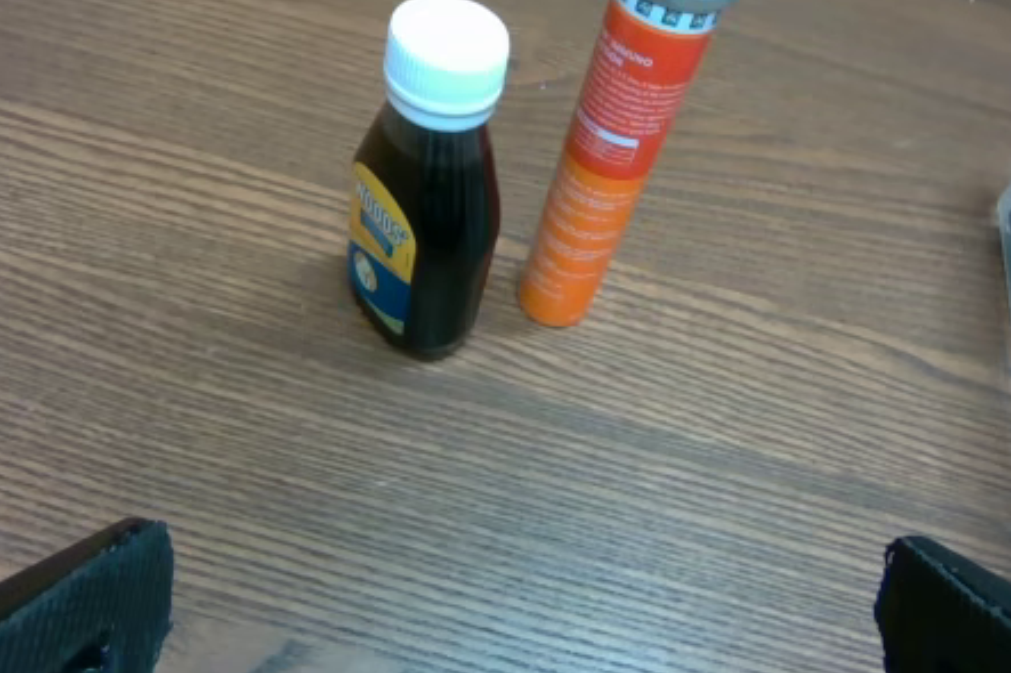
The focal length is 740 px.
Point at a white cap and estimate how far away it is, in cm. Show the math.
Position in the image: (446, 55)
Edge pixels: (387, 54), (505, 71)
Apparent span = √((505 − 387)² + (71 − 54)²) = 119 px
Real span ≈ 2.8 cm
Depth = focal length × real span / apparent span = 740 × 2.8 / 119 = 17.4 cm
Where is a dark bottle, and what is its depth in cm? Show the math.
Position in the image: (425, 195)
Edge pixels: (354, 172), (493, 179)
Apparent span = √((493 − 354)² + (179 − 172)²) = 139 px
Real span ≈ 4.0 cm
Depth = focal length × real span / apparent span = 740 × 4.0 / 139 = 21.3 cm
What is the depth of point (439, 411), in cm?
24.1
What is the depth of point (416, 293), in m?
0.222
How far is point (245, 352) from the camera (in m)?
0.239
